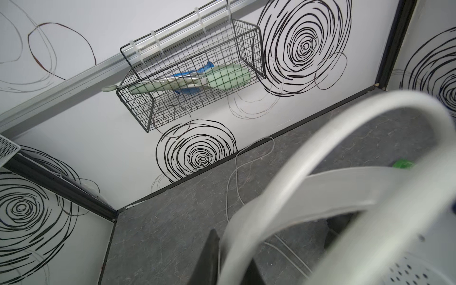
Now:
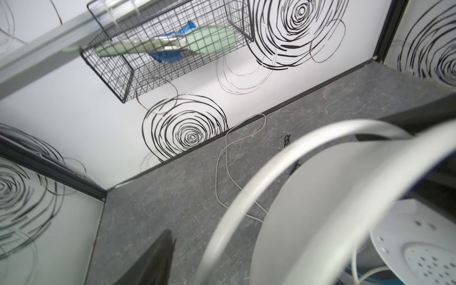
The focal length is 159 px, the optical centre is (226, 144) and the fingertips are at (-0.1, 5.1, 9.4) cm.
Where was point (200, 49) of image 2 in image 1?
[218, 86]
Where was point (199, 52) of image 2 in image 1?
[217, 88]
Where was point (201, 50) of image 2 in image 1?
[220, 86]
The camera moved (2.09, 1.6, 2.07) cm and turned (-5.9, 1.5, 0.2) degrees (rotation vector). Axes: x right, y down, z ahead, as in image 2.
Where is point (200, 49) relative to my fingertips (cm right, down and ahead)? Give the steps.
Match in image 1: (218, 86)
Lens distortion: small, but non-square pixels can throw off triangulation
Estimated depth ≈ 26.8 cm
Right of the camera ≈ -4.4 cm
Down from the camera ≈ -15.0 cm
Offset = (right, down, depth) − fingertips = (-4.4, -15.0, 26.8) − (-0.1, 5.1, 9.4) = (-4.3, -20.1, 17.4) cm
Between the fingers? no
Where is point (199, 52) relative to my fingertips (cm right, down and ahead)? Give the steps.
Match in image 1: (217, 88)
Lens distortion: small, but non-square pixels can throw off triangulation
Estimated depth ≈ 27.1 cm
Right of the camera ≈ -4.6 cm
Down from the camera ≈ -14.7 cm
Offset = (right, down, depth) − fingertips = (-4.6, -14.7, 27.1) − (-0.1, 5.1, 9.4) = (-4.5, -19.8, 17.7) cm
Between the fingers? no
